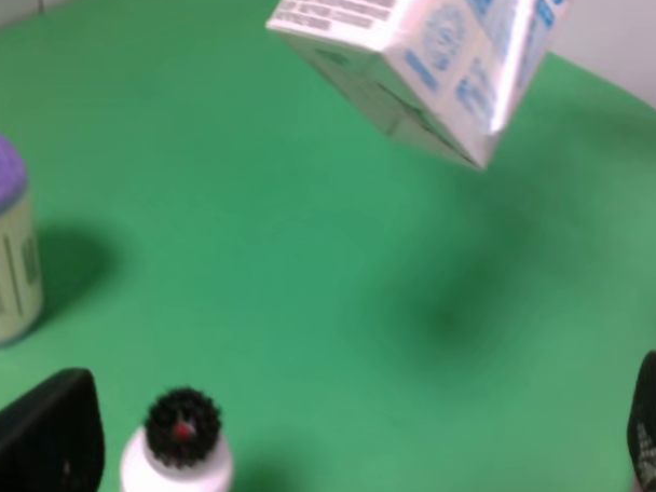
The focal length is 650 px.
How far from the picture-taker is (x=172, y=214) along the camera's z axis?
45.1cm

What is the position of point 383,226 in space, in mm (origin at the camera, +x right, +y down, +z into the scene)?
(42, -15, 494)

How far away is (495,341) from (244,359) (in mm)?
174

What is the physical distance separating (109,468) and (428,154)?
1.165 feet

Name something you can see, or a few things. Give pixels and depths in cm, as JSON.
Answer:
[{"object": "black brush cap", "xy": [178, 451], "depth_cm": 21.5}]

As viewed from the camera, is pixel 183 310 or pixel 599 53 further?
pixel 599 53

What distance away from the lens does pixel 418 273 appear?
472 mm

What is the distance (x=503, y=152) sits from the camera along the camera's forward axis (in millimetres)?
589

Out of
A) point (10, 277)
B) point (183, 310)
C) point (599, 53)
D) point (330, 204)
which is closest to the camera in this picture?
point (10, 277)

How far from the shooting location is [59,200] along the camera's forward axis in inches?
17.13

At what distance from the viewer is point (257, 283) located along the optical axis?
43.2cm

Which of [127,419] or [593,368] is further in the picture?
[593,368]

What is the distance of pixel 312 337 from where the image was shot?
41.6 centimetres

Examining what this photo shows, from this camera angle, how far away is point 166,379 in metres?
0.37

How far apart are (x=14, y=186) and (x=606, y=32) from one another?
612mm

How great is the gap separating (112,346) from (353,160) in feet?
0.81

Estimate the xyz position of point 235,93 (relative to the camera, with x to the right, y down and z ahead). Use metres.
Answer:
(-0.077, -0.127, 0.549)

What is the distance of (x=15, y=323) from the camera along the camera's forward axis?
358 millimetres
